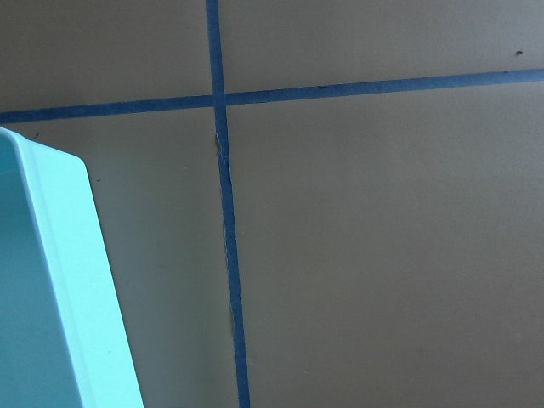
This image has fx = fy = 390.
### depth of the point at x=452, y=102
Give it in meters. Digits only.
0.334

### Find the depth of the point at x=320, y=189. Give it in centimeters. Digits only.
33.8

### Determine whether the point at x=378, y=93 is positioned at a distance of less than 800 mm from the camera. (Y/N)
Y

